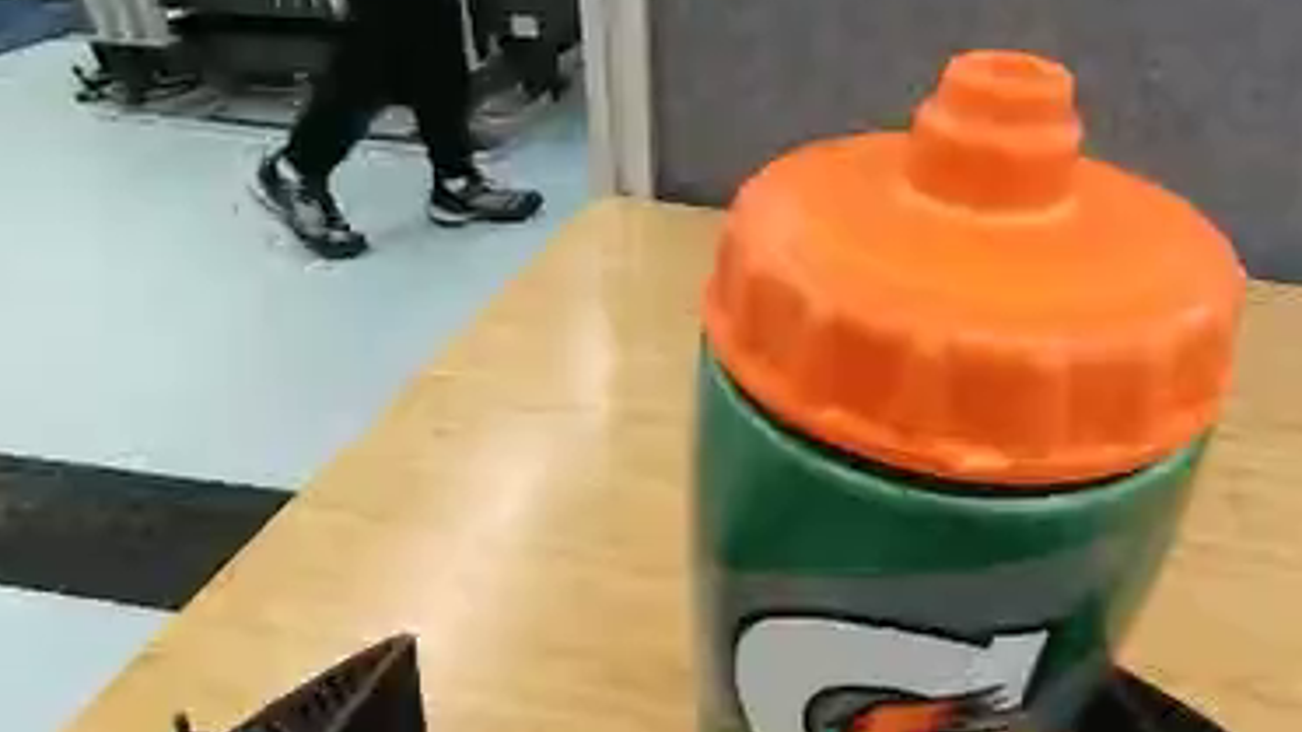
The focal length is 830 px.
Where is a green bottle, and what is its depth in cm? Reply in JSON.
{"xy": [859, 649], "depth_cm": 12.0}
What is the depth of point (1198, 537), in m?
0.36
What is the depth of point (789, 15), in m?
0.57
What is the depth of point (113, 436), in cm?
149.7
